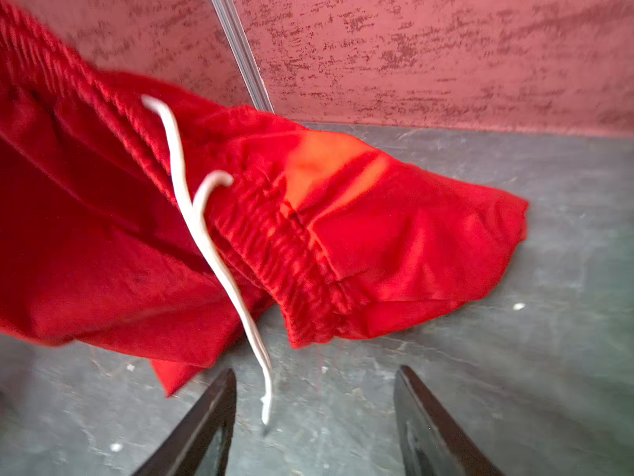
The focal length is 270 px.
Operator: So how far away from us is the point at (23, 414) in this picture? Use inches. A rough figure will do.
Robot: Approx. 13 inches
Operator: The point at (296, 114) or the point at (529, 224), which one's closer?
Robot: The point at (529, 224)
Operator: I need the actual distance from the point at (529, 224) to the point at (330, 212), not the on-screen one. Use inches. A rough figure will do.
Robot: Approx. 10 inches
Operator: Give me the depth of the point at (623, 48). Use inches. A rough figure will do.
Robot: Approx. 12 inches
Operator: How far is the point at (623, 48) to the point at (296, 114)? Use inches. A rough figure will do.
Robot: Approx. 24 inches
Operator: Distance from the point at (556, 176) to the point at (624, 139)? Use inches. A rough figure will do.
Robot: Approx. 4 inches
